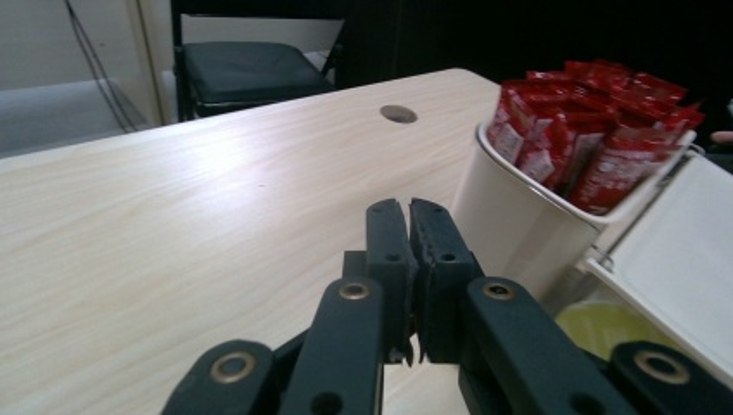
the spot at (583, 230) z distance from camera (inches):
5.5
depth to the smooth white plastic tub at (509, 225) (inches):
6.5
z offset the spot at (23, 118) from the spot at (426, 379) (inches):
42.3
estimated depth of the spot at (33, 26) (inches):
40.5
the spot at (517, 68) distance from viewpoint (inches):
50.0
nearer the camera, the spot at (274, 211) or the spot at (274, 303):
spot at (274, 303)
straight-line distance the smooth white plastic tub at (509, 225) to the spot at (517, 68) (inches):
50.6
